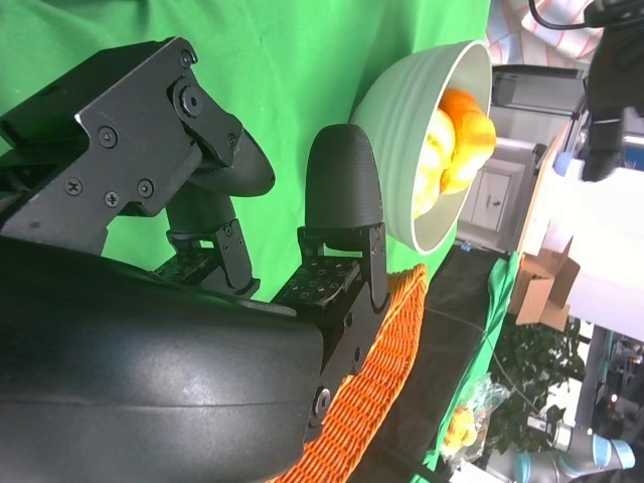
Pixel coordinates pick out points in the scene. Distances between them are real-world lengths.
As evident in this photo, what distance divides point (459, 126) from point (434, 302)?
0.939m

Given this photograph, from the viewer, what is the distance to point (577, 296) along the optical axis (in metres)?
2.509

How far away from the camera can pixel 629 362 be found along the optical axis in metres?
4.409

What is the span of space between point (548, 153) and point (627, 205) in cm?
63.1

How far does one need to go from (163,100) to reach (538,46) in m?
0.920

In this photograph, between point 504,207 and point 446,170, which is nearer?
point 446,170

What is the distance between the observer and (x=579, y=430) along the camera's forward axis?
1.123m

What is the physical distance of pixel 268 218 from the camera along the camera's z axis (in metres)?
0.302

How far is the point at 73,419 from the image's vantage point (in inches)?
1.71

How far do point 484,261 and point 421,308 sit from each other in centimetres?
97.3

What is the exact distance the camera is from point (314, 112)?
0.315 meters

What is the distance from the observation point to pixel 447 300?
1241mm

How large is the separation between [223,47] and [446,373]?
102.9cm

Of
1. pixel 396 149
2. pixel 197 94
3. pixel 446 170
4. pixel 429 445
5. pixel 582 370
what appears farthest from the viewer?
pixel 582 370

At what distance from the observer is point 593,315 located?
2.513m

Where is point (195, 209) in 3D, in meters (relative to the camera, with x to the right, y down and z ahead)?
(-0.039, -0.009, 0.117)

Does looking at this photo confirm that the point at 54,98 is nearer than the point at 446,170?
Yes

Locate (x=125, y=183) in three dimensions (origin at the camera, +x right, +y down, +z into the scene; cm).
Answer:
(-3.4, -1.0, 6.5)

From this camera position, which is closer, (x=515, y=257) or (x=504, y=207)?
(x=515, y=257)

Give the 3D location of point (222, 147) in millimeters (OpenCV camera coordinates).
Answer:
(-23, -20, 86)

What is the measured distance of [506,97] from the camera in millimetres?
1102

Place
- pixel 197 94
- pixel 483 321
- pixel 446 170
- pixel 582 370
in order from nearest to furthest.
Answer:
pixel 197 94, pixel 446 170, pixel 483 321, pixel 582 370

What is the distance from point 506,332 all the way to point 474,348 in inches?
157.68
